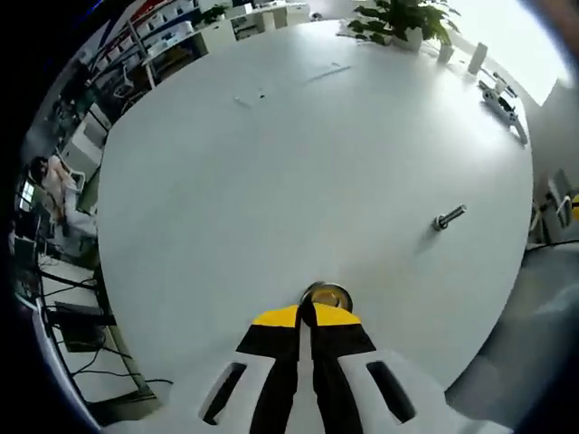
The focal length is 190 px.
Checking: how far is the surface at (x=248, y=214) from my camera right now, in cm?
Answer:
23.2 cm.
From this vantage point, how far off is the surface at (x=362, y=87), in cm?
Answer:
31.3 cm.
What is the Euclidean distance between the metal washer near (x=327, y=295) and the white table near (x=271, y=162), in cm?
Answer:
19.7 cm.
Distance of the white table near (x=271, y=162) from the lens, in cm?
Answer:
25.6 cm.
Determine whether the metal washer near (x=327, y=295) or the surface at (x=255, y=165) is closer to the camera.
Answer:
The metal washer near (x=327, y=295).
Estimate how far from the lens the surface at (x=305, y=124) is. (Unit: cm)
Answer:
27.8 cm.
Depth estimate for the surface at (x=159, y=145), please. (Unit: cm)
Answer:
30.5 cm.
